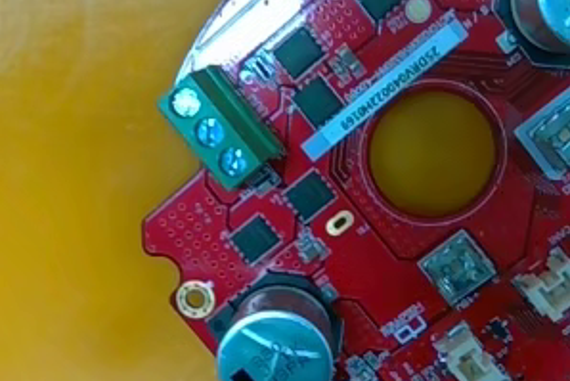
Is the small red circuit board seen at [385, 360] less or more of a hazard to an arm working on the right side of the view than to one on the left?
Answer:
more
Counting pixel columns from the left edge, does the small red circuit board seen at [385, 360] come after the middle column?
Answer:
yes
